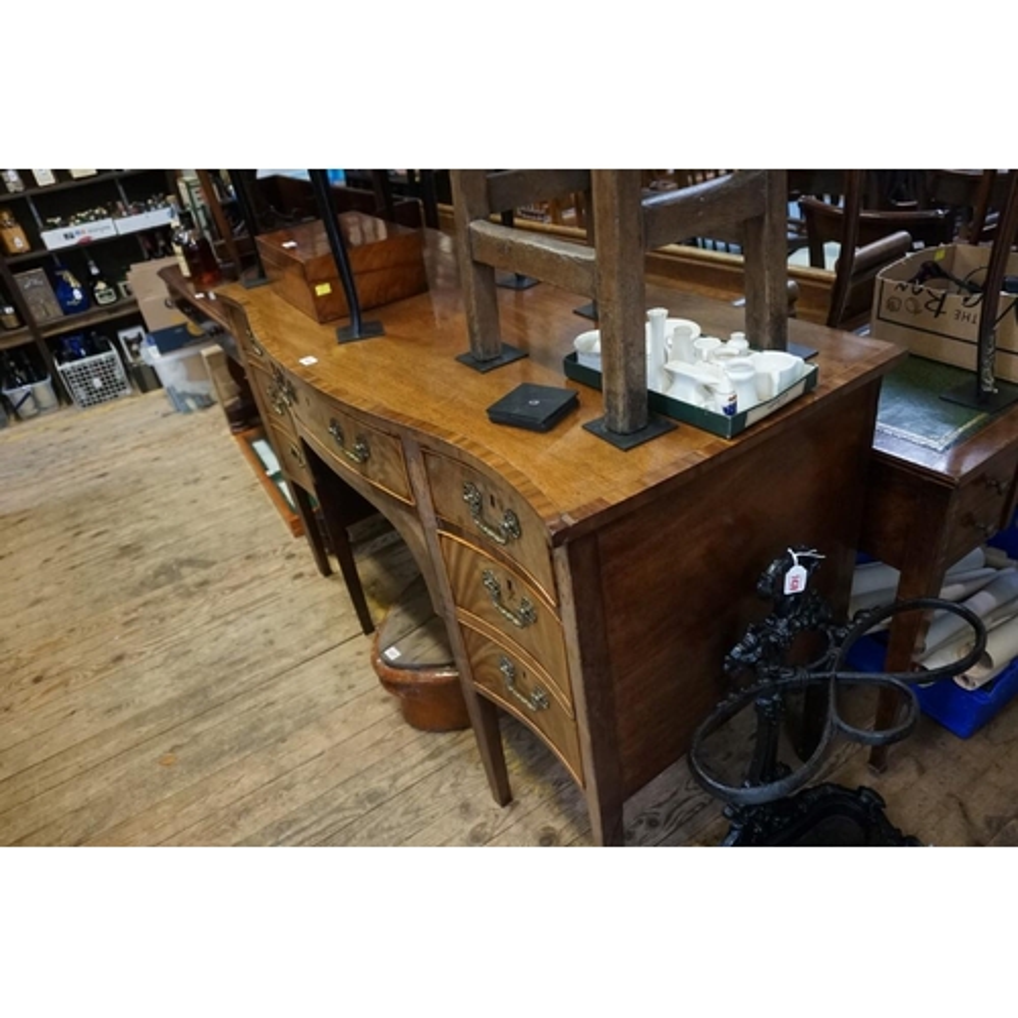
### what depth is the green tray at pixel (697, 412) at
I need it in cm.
179.9

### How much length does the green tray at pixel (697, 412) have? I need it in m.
0.410

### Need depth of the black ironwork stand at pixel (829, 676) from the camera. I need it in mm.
1876

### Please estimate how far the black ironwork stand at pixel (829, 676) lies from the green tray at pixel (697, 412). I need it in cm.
51.4

